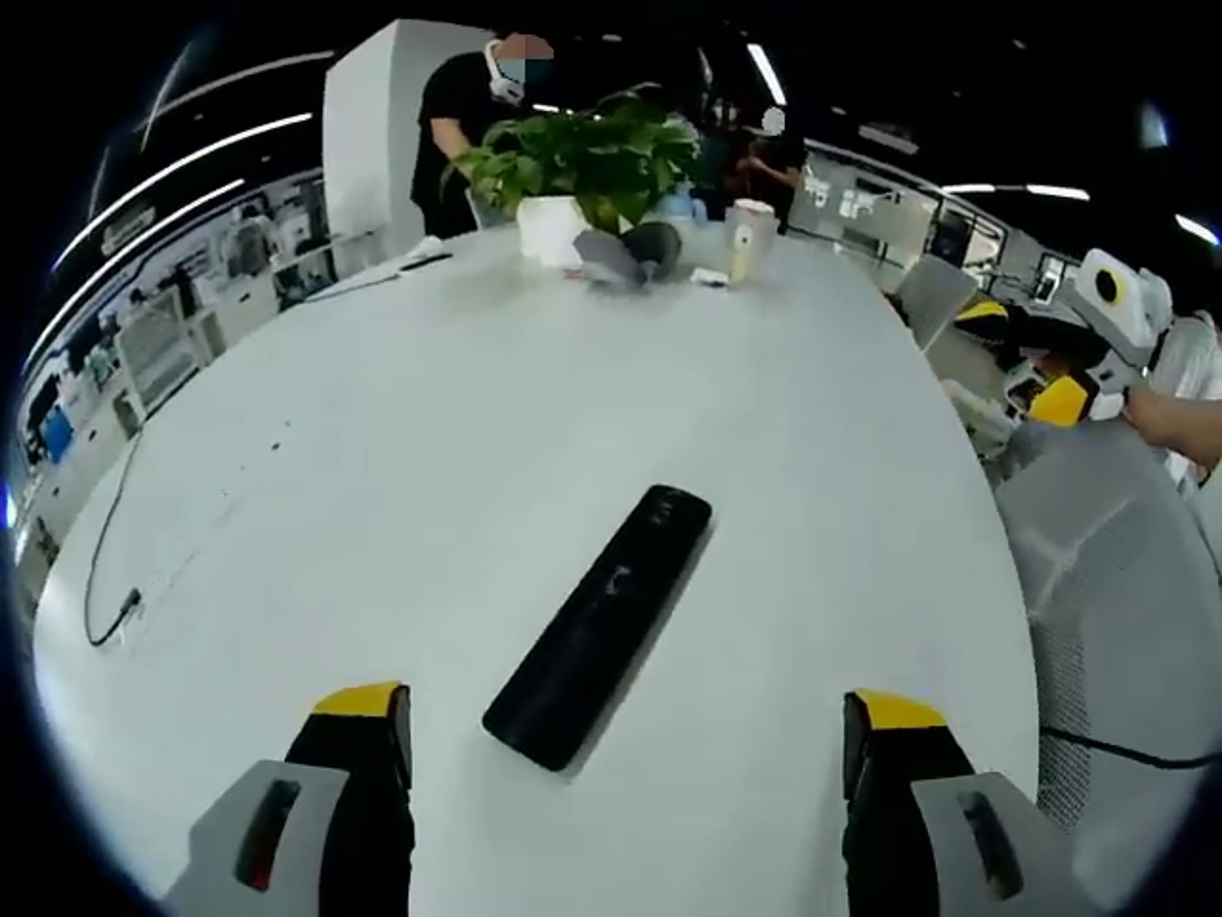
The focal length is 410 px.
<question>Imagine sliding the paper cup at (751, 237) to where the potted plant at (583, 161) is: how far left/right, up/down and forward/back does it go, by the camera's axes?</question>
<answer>236 mm to the left, 68 mm up, 86 mm back</answer>
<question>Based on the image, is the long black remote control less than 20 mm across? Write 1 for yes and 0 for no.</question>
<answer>0</answer>
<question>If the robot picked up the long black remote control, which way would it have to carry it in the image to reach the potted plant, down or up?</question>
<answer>up</answer>
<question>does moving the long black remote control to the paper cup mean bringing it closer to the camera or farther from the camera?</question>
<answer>farther</answer>
